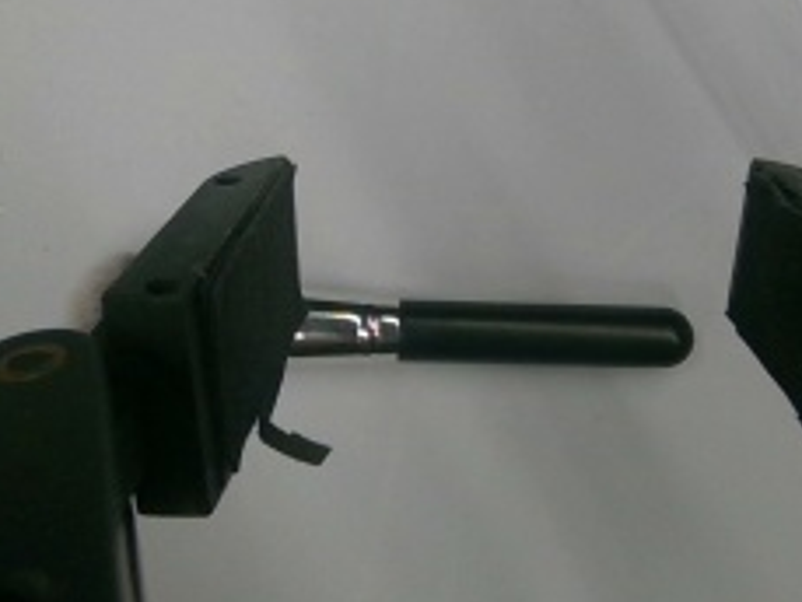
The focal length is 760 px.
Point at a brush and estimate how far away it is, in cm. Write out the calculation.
Pixel: (541, 337)
Endpoints: (493, 363), (494, 303)
Size in pixels = sqrt((494 - 493)**2 + (363 - 303)**2) = 60 px
Physical size ~ 1.5 cm
Distance from the camera = focal length * physical size / size in pixels = 760 * 1.5 / 60 = 19.0 cm
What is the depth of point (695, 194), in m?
0.223
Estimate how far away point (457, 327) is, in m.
0.196
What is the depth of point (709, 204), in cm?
22.2
